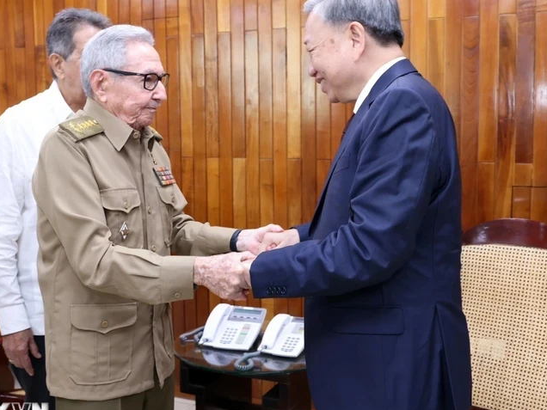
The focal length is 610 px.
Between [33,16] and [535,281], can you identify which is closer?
[535,281]

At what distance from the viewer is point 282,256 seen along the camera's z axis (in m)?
1.60

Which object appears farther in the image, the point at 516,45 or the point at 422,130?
the point at 516,45

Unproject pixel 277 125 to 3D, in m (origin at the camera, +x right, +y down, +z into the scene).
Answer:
(0.02, -0.45, 3.45)

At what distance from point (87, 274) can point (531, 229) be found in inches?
71.2

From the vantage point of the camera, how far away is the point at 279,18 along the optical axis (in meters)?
3.38

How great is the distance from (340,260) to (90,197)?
714mm

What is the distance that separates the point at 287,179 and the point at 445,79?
100 centimetres

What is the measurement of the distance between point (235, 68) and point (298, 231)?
5.31 ft

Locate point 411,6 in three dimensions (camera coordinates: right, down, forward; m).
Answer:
(0.69, -1.00, 3.08)

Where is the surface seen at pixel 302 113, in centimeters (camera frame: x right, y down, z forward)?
(16, -51, 338)

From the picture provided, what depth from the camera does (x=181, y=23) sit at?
3.63 m

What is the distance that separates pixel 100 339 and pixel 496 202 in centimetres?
206

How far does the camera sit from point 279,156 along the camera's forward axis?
3.47m

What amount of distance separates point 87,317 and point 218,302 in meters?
1.94

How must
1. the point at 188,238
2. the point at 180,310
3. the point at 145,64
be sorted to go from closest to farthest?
the point at 145,64, the point at 188,238, the point at 180,310

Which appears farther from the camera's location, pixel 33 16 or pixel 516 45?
pixel 33 16

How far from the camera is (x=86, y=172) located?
1707 mm

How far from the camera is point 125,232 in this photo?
1.78 metres

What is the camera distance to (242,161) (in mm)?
3558

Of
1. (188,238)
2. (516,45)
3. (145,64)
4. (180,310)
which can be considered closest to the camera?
(145,64)

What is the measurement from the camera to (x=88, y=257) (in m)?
1.65

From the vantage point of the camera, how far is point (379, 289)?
154 centimetres
